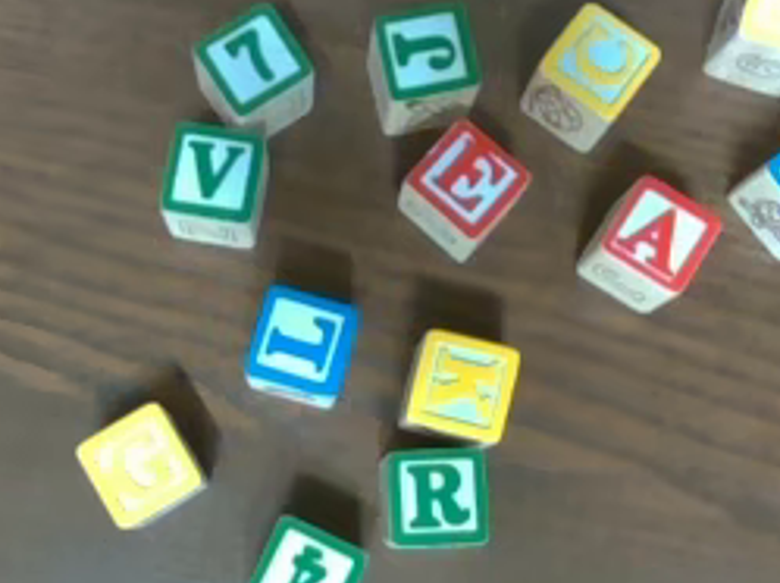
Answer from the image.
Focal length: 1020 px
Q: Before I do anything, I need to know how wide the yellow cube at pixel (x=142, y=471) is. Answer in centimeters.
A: 3.1 cm
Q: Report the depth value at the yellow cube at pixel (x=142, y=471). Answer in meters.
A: 0.319 m
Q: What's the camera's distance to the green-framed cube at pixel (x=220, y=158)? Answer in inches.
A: 12.9 in
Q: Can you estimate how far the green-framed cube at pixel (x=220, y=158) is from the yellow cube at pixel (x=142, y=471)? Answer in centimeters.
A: 10.3 cm
